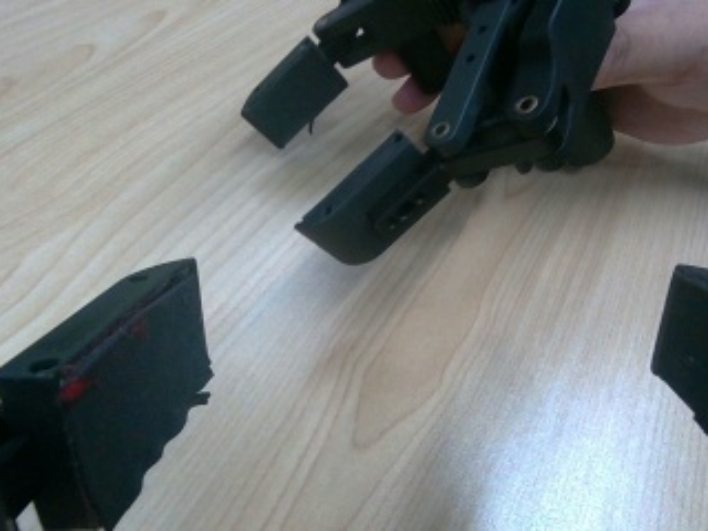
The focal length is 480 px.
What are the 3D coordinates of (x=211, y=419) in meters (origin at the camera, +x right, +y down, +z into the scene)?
(-0.041, 0.045, 0.143)

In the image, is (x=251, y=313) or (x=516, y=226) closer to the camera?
(x=251, y=313)

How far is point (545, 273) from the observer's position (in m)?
0.185

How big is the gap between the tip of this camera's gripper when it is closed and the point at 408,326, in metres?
0.056

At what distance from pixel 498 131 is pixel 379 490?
10.3cm

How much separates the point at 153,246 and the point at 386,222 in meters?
0.092

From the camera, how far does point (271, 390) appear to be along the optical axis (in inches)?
5.88

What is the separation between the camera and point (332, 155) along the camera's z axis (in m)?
0.218

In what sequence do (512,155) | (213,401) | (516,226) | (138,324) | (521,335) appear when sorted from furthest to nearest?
(516,226), (521,335), (213,401), (512,155), (138,324)

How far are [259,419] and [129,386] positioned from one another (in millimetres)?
80

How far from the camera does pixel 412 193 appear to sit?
0.132 metres

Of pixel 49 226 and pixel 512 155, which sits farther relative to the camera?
pixel 49 226

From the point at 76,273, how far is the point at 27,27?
0.171 metres

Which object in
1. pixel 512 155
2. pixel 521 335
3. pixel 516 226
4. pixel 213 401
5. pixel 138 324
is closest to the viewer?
pixel 138 324

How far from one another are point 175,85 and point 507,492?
0.228 meters

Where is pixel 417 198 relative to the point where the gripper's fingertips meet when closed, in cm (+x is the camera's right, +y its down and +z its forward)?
(0.1, -2.7, 2.3)

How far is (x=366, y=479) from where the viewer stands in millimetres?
135

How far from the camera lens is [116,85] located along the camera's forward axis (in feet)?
0.776

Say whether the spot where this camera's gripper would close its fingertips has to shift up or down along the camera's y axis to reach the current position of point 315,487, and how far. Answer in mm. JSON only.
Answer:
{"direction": "down", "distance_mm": 54}

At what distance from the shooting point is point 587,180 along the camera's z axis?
222 mm

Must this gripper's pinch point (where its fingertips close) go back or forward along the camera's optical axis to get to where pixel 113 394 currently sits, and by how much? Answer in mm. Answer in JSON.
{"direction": "back", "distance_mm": 47}

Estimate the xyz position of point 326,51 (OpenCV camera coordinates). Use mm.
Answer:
(-11, -84, 190)

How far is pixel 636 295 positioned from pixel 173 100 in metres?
0.222

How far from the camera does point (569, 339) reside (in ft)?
0.550

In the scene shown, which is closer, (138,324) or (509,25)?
(138,324)

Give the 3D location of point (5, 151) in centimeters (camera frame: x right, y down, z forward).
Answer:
(-14.1, -4.6, 20.3)

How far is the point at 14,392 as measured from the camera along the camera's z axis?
0.058 metres
